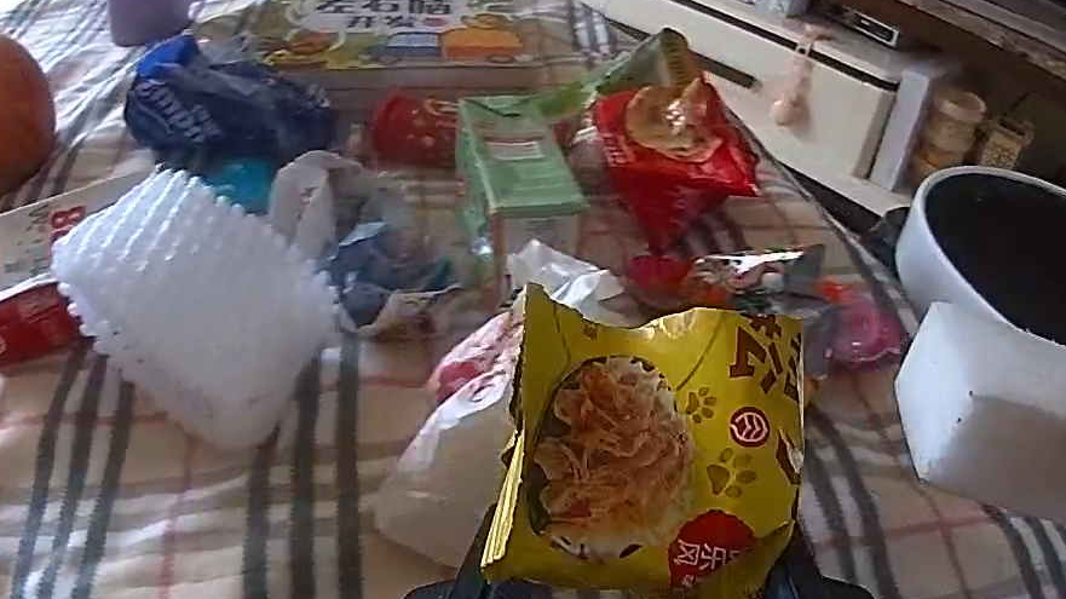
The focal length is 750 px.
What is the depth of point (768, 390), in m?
0.107
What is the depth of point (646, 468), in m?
0.101
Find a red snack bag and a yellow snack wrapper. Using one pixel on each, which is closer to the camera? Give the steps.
Red snack bag: pixel (678, 153), depth ≈ 30.9 cm
Yellow snack wrapper: pixel (657, 443), depth ≈ 10.3 cm
Comparison: 10.3 < 30.9
Closer to the camera: yellow snack wrapper
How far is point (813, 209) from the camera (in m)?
0.346
